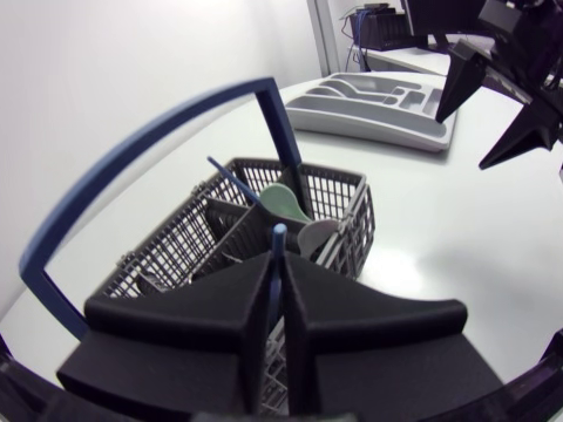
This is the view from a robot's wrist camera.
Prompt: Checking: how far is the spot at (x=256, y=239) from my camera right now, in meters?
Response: It's roughly 0.217 meters from the lens.

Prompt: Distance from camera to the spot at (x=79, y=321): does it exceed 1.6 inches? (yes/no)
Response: yes

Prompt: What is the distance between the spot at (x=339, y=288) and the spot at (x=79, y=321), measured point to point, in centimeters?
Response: Around 13.0 centimeters, point to point.

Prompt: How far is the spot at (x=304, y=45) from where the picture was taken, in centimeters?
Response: Somewhere near 108.6 centimeters.

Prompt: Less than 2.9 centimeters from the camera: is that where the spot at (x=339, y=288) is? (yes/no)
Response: no

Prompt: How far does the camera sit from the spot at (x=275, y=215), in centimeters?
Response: About 21.4 centimeters from the camera.

